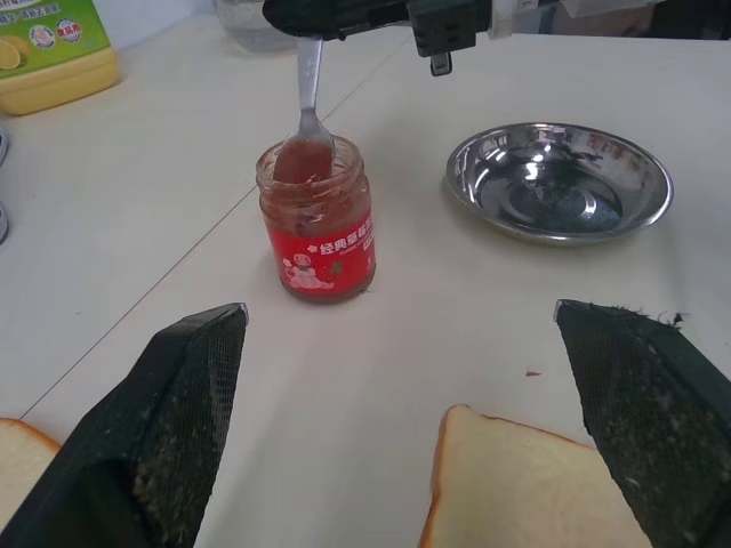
Query: Depth of the spoon near 306,107 from the viewer, in centimeters? Just the number.
Result: 22.7
Query: how far is the surface at 392,89 from the spoon near 306,107 in real life
In centimeters, please. Just the number.
Result: 28.1
Query: Give me the range from the camera to the surface at 233,379. In centimeters, please. Just the number.
Result: 9.2
Query: If you measured from the camera, would the surface at 198,518 or the surface at 364,330 be closer?
Result: surface at 198,518
Query: Which object lies further away from the lens, the surface at 133,320 or the surface at 695,501?
Result: surface at 133,320
Query: Taking 70 cm as the threshold, is the surface at 392,89 beyond it from the camera?
Result: no
Query: Let me know the depth of the surface at 50,195. In centimeters, please. Just the number.
Result: 37.5
Query: What distance is there between the surface at 695,501 and the surface at 233,379, in centimeters? Just the number.
Result: 7.9
